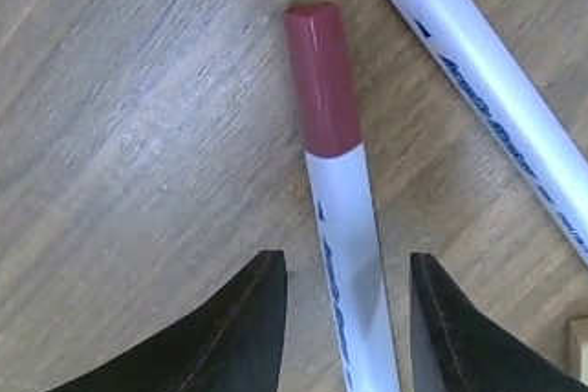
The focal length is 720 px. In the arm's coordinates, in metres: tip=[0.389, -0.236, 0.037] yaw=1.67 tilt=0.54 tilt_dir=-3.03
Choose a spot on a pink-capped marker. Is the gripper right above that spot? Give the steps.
Pink-capped marker: pixel (321, 59)
Going straight down, the gripper lands at: (348, 243)
Error right in the picture ≈ -0.005 m
Error up in the picture ≈ 0.042 m
Picture right, in the arm's axes = (cos(yaw), sin(yaw)) = (cos(1.67), sin(1.67)) = (-0.099, 0.995)
Picture up, in the arm's axes = (-sin(yaw), cos(yaw)) = (-0.995, -0.099)
Move = error right × picture right + error up × picture up = -0.005 × (-0.099, 0.995) + 0.042 × (-0.995, -0.099) = (-0.041, -0.009) m
New position = tip + move = (0.389, -0.236) + (-0.041, -0.009) = (0.348, -0.245) m
Length of the move = √((-0.041)² + (-0.009)²) = 0.042 m
Lined up (within 0.02 m)? 0.042 ≥ 0.02, so no
